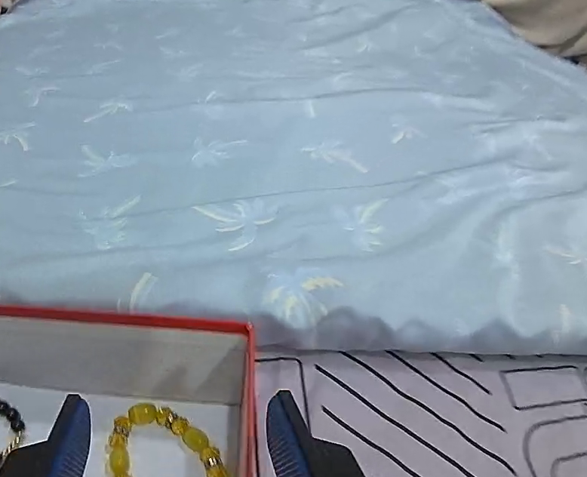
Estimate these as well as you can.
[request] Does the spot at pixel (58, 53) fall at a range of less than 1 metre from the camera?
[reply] Yes.
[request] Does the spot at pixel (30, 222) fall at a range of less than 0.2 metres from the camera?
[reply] No.
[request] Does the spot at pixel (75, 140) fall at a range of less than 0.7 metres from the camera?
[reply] Yes.
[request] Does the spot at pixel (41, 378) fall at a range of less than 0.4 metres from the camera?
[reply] Yes.
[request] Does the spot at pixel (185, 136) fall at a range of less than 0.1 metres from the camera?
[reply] No.
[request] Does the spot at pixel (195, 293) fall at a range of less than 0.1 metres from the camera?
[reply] No.
